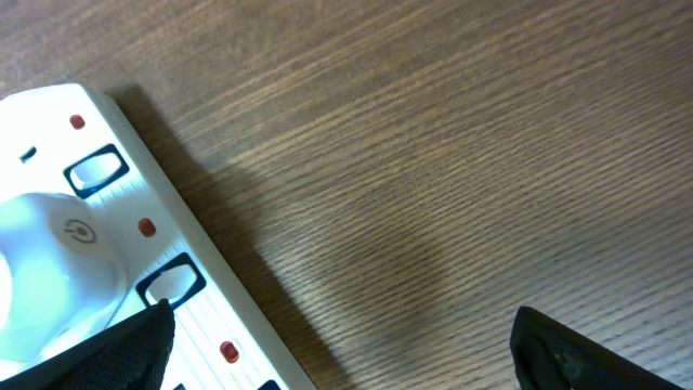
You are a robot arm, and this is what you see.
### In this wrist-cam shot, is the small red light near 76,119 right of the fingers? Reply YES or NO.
NO.

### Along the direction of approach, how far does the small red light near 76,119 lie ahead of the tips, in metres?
~0.065 m.

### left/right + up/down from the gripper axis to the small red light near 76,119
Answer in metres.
Left by 0.106 m; up by 0.041 m.

